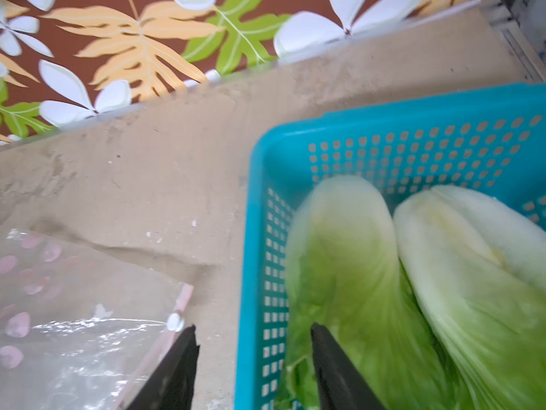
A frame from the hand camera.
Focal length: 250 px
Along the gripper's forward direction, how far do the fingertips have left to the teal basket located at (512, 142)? 0.13 m.
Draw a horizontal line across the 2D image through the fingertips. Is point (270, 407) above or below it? Below.
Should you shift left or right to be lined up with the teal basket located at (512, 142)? Right.
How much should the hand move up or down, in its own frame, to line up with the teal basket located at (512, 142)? Up: 0.04 m.
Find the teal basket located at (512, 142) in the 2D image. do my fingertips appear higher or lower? Lower.
